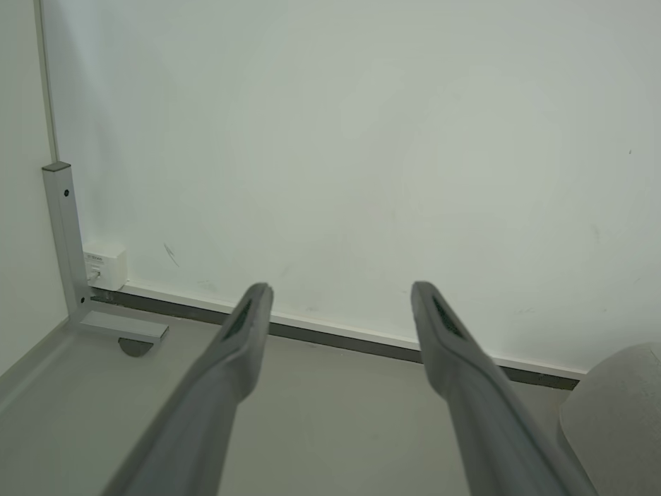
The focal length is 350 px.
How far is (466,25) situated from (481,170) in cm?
25.1

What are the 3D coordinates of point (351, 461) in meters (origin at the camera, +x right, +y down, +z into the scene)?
(0.039, 0.393, 0.609)

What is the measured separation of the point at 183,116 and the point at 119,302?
464mm

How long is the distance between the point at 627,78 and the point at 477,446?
2.631 feet

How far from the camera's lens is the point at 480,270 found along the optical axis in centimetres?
76.4

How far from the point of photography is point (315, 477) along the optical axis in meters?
0.569

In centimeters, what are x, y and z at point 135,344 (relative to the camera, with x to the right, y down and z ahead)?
(-40.2, 20.0, 70.0)

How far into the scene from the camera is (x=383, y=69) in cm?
61.2

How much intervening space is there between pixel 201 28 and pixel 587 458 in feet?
3.297

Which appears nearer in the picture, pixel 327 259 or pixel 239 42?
pixel 239 42

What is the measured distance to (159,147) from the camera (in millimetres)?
684

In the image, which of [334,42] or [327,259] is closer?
[334,42]

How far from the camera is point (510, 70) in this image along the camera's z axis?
1.971ft

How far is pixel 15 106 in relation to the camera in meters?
0.478

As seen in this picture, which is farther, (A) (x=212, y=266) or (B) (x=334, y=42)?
(A) (x=212, y=266)

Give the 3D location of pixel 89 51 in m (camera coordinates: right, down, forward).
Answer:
(-0.433, -0.354, 0.620)

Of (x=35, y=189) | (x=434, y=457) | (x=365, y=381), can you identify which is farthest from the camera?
(x=365, y=381)

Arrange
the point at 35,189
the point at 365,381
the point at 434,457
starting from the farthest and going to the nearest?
the point at 365,381
the point at 434,457
the point at 35,189

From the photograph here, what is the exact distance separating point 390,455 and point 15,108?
0.830 m

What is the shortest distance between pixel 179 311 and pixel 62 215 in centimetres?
33.5

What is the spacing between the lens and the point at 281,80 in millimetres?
627

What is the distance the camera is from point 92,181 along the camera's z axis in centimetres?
71.7

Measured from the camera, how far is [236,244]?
762 mm
